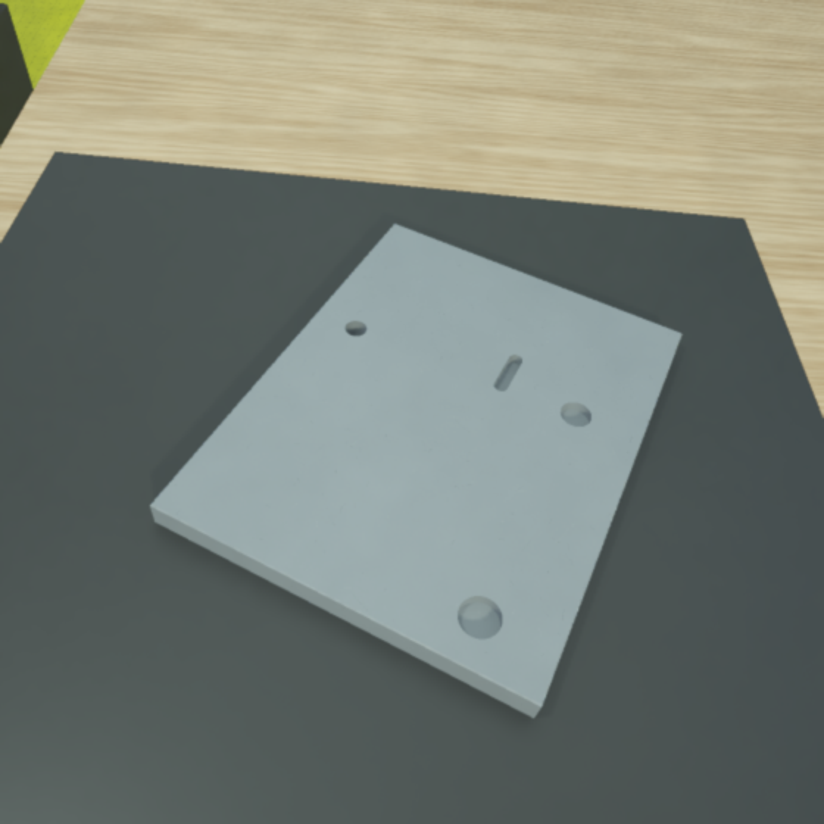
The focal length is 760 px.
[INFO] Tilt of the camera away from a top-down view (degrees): 39°
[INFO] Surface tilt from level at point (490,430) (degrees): 0°
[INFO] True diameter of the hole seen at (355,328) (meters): 0.01 m
